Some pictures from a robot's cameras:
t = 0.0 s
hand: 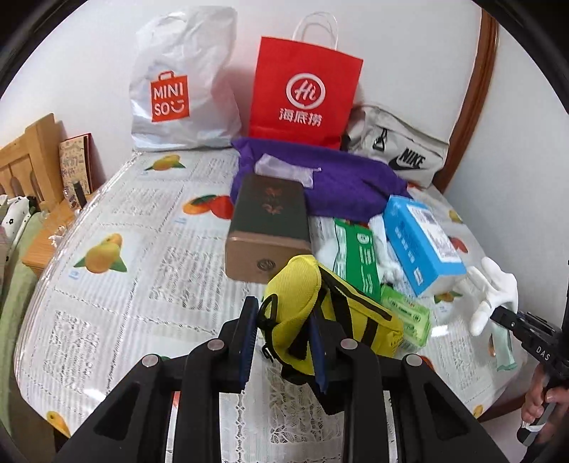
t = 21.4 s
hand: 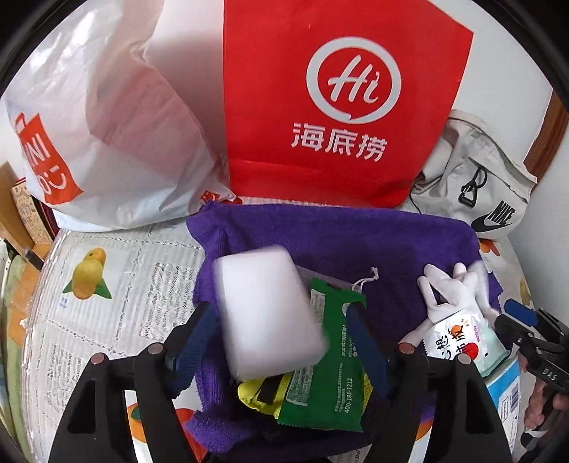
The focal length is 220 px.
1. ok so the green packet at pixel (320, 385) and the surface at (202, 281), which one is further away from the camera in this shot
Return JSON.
{"value": "surface at (202, 281)"}
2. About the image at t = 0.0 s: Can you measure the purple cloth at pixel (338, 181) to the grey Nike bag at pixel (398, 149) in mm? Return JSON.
{"value_mm": 232}
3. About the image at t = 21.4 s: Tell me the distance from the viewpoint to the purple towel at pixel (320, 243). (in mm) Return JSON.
{"value_mm": 214}
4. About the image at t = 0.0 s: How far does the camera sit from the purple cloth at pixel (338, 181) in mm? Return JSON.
{"value_mm": 417}
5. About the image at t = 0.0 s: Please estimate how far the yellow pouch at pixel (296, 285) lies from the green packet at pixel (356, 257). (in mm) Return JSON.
{"value_mm": 150}
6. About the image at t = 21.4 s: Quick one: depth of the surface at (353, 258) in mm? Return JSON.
{"value_mm": 217}
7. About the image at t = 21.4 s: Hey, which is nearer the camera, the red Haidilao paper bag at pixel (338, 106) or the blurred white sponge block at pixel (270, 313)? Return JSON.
{"value": "blurred white sponge block"}
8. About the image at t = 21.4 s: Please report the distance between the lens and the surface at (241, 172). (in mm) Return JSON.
{"value_mm": 230}
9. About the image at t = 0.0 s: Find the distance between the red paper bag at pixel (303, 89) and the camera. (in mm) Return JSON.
{"value_mm": 382}
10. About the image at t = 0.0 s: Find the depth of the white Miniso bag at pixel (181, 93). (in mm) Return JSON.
{"value_mm": 298}
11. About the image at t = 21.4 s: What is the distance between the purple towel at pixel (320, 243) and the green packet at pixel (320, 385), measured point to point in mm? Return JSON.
{"value_mm": 134}
